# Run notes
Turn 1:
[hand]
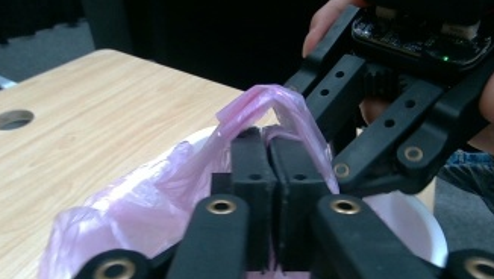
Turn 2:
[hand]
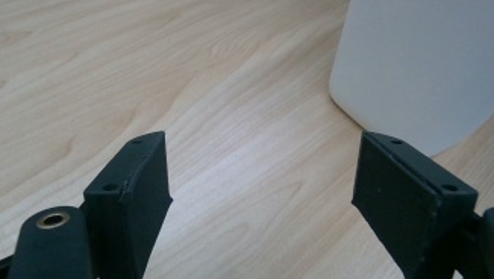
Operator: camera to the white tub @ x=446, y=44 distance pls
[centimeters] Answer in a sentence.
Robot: That's 18.3 cm.
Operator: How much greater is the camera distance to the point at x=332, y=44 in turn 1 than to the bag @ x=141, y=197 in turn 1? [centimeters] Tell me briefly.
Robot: Estimated 4.0 cm.
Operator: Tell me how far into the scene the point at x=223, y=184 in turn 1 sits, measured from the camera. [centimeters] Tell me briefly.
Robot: Estimated at 9.1 cm.
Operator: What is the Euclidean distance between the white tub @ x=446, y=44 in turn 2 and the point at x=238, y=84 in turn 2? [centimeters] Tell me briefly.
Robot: Just about 15.5 cm.
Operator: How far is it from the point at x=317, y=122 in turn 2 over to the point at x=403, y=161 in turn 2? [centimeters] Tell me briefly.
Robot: roughly 17.6 cm
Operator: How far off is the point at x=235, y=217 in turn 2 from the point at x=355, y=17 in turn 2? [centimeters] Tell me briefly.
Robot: Best guess: 15.2 cm.
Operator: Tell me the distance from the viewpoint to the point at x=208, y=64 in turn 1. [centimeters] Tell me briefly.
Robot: Close to 121.4 cm.
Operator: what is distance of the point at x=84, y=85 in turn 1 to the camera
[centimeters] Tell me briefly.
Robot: Depth: 51.7 cm.
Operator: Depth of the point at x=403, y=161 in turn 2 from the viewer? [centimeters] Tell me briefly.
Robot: 8.7 cm, roughly.
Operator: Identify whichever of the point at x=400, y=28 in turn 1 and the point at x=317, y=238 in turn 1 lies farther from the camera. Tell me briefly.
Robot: Farther: the point at x=400, y=28 in turn 1
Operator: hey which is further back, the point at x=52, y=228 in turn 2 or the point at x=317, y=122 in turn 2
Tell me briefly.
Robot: The point at x=317, y=122 in turn 2.
